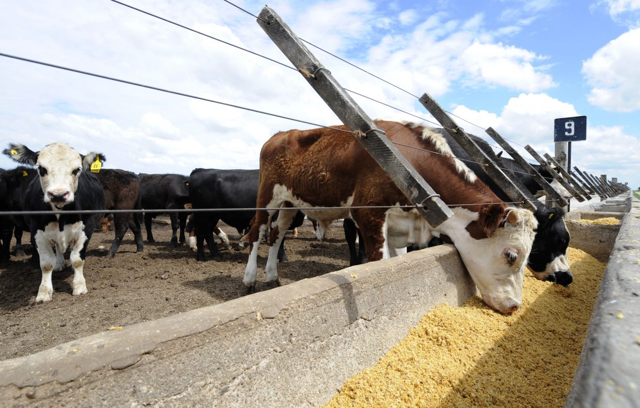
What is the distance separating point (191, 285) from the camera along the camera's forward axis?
199 inches

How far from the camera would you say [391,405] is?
1.87m

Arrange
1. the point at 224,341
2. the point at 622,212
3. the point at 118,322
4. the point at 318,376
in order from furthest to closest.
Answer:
the point at 622,212
the point at 118,322
the point at 318,376
the point at 224,341

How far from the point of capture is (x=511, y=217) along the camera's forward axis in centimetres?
310

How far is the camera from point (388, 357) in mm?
2332

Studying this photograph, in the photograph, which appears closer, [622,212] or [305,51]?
[305,51]

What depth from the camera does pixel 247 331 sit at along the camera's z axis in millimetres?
1632

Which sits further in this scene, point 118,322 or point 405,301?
point 118,322

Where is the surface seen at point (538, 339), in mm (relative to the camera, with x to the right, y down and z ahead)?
(1666, 1033, 2750)

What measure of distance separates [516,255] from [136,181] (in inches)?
329

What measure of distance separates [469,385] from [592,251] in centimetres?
610

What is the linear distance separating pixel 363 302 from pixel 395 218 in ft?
5.40

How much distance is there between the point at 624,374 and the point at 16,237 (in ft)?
32.7

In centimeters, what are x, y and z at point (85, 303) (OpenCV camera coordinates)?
(-271, 115, 416)

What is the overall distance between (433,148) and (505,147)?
309 cm

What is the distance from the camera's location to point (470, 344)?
2453 mm

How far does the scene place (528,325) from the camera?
297 centimetres

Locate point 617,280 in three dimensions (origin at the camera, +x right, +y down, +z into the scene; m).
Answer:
(1.20, 0.31, 1.46)

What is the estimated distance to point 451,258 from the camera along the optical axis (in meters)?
3.31

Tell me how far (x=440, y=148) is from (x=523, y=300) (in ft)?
5.62

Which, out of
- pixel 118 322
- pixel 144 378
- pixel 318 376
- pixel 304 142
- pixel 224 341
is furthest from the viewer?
pixel 304 142

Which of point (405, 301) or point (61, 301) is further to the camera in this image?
point (61, 301)

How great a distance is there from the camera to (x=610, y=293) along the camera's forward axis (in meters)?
1.31
